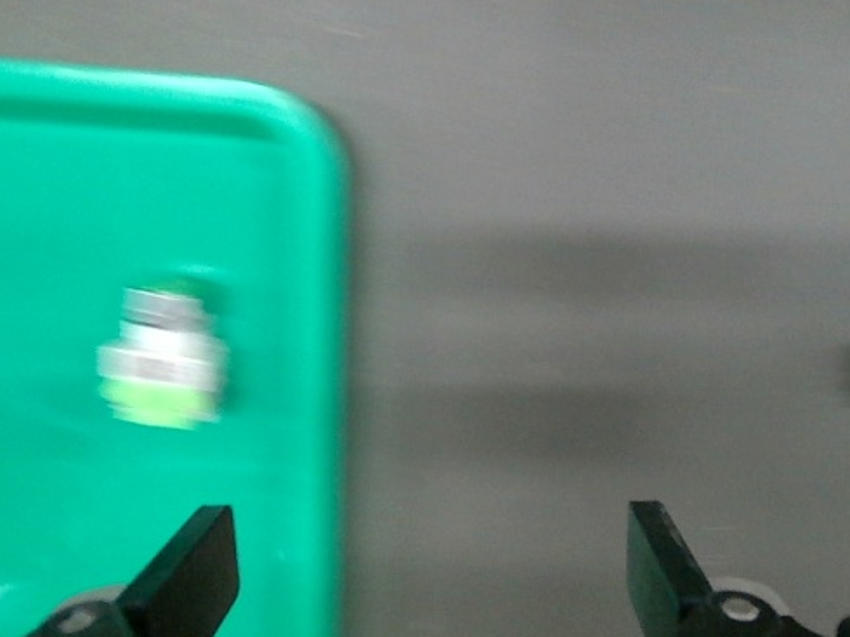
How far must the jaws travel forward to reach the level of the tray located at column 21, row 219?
5.6 in
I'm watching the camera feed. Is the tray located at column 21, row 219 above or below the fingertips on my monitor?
above
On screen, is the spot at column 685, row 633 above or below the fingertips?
below
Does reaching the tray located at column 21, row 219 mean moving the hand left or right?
left
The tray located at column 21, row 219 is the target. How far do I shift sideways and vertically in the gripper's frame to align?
left: 7.7 in / up: 3.3 in
